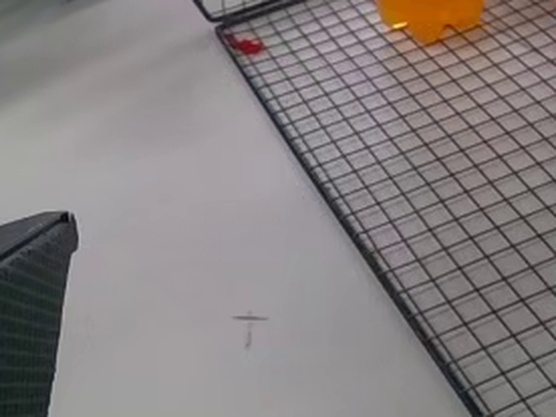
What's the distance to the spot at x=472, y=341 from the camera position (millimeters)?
About 316 millimeters from the camera.

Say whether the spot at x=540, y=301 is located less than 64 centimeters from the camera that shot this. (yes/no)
Yes

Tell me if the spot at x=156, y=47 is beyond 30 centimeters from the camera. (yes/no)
Yes

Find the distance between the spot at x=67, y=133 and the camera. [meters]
Close to 0.456 meters.

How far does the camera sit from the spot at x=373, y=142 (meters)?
Depth: 0.412 meters.

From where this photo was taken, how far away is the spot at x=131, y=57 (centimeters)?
It's roughly 50.7 centimeters from the lens.

